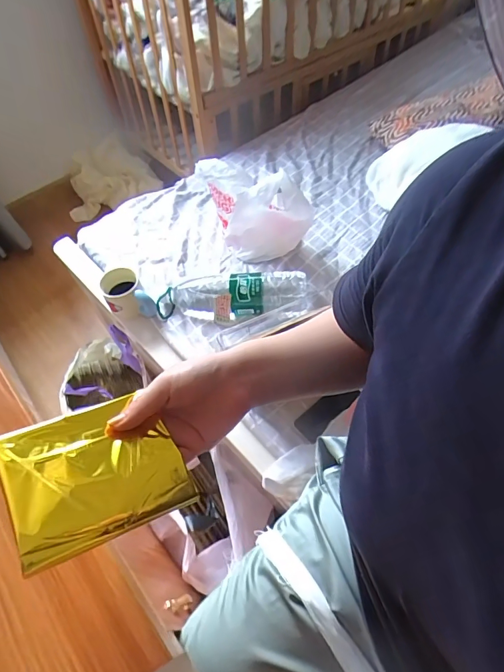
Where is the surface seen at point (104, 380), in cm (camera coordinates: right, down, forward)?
(-42.3, 12.7, 117.6)

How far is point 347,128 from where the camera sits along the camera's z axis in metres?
1.218

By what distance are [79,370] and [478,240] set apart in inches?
43.27

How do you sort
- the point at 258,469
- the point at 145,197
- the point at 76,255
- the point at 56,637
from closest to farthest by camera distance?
the point at 56,637, the point at 258,469, the point at 76,255, the point at 145,197

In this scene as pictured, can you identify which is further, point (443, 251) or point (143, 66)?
point (143, 66)

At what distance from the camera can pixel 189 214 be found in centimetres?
108.1

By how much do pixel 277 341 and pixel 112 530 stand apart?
0.222m

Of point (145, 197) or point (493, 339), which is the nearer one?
point (493, 339)

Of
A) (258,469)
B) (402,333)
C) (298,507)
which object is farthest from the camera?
(258,469)

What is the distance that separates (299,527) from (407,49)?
5.450ft

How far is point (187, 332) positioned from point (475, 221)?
698 mm

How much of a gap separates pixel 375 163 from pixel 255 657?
1.102 metres

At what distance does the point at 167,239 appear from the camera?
1016mm

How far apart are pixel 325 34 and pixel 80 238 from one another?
0.941 meters

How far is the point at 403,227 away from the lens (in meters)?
0.275

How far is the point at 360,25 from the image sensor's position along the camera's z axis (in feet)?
4.276

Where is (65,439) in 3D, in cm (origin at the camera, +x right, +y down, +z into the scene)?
(-14.7, 8.2, 32.3)

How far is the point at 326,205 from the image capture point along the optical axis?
41.76 inches

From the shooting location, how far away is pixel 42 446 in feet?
1.017

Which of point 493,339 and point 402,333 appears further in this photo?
point 402,333

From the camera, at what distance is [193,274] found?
96.4cm

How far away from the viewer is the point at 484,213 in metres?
0.229

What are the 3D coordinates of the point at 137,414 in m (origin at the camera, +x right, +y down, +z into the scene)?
(-0.096, 0.066, 0.345)
